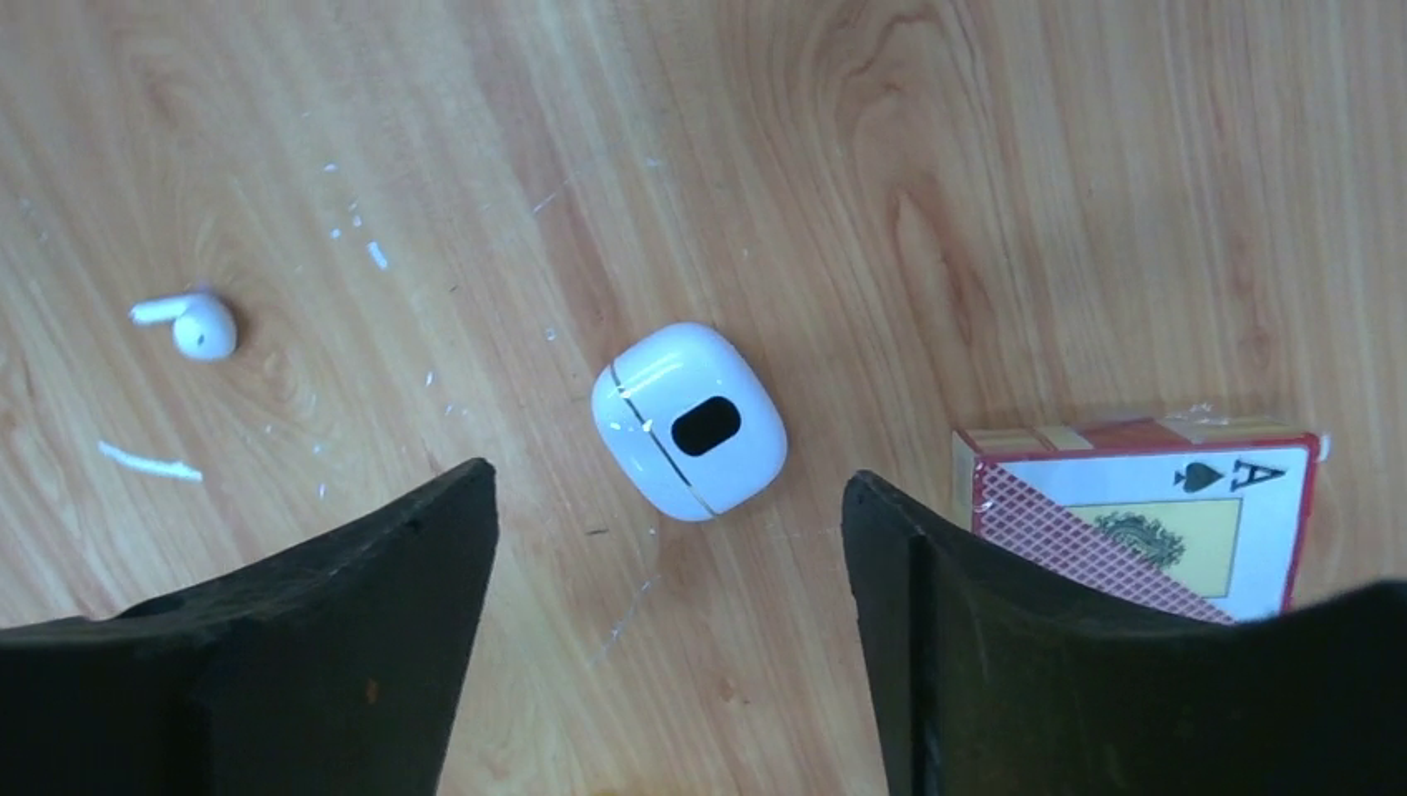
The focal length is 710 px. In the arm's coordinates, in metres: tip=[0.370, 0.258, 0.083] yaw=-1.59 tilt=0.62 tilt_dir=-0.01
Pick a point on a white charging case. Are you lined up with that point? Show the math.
White charging case: pixel (689, 420)
Going straight down, the gripper lands at: (676, 421)
Error right in the image ≈ 0.003 m
Error up in the image ≈ 0.000 m
Image right, in the arm's axes = (cos(yaw), sin(yaw)) = (cos(-1.59), sin(-1.59)) = (-0.019, -1.000)
Image up, in the arm's axes = (-sin(yaw), cos(yaw)) = (1.000, -0.019)
Move = error right · image right + error up · image up = 0.003 · (-0.019, -1.000) + 0.000 · (1.000, -0.019) = (0.000, -0.003) m
Target = tip + move = (0.370, 0.258) + (0.000, -0.003) = (0.370, 0.255) m
Distance to move = √(0.000² + (-0.003)²) = 0.003 m
Lined up (within 0.02 m)? 0.003 < 0.02, so yes
